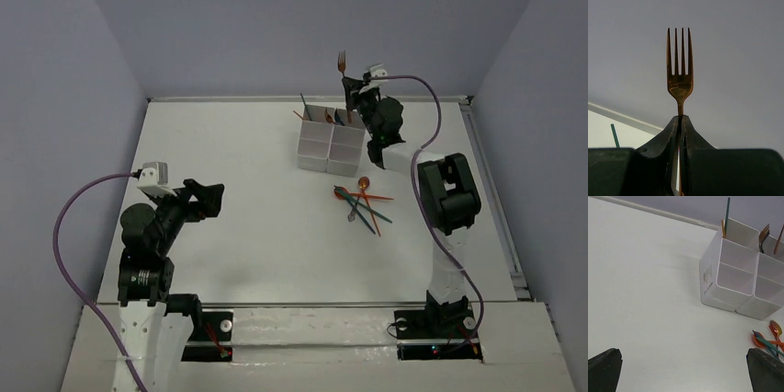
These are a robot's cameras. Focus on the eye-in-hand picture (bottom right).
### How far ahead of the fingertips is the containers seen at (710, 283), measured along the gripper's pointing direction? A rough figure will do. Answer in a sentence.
The fingertips would draw level with the containers seen at (710, 283) after a forward move of 12 in.

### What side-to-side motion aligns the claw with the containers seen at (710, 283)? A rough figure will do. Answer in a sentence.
Lining my fingers up with the containers seen at (710, 283) takes a sideways move of 2 in to the right.

